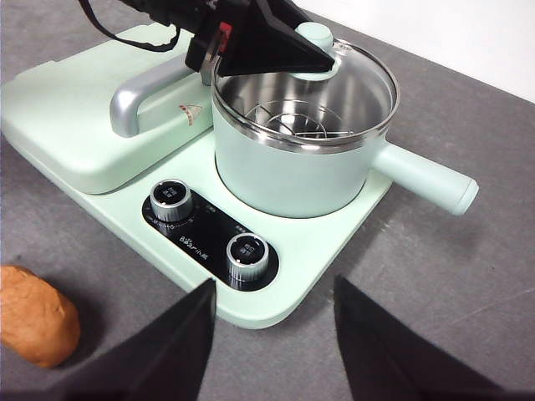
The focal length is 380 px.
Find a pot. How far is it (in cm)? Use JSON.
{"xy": [282, 150], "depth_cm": 27.6}
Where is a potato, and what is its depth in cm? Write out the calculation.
Pixel: (39, 327)
Edges: (40, 277), (40, 366)
Apparent size = 366 - 277 = 89 px
True size ~ 6.4 cm
Distance = focal length * true size / apparent size = 380 * 6.4 / 89 = 27.3 cm
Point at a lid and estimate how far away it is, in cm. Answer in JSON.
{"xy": [322, 113], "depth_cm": 37.0}
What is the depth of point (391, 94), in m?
0.320
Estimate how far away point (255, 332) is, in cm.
32.4
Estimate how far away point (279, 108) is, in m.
0.372
